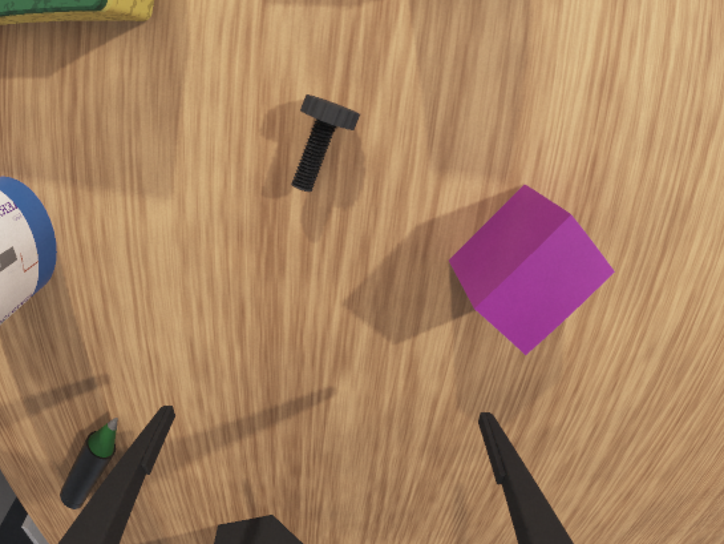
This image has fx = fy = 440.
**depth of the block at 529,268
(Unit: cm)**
Around 13.1 cm.

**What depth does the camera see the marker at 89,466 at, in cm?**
Roughly 19.6 cm from the viewpoint.

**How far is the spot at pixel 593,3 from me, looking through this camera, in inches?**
Around 5.1 in.

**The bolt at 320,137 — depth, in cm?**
The depth is 13.9 cm.

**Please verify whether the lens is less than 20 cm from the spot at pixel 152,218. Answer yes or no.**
yes

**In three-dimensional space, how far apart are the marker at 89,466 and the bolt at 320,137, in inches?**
They're about 8.4 in apart.

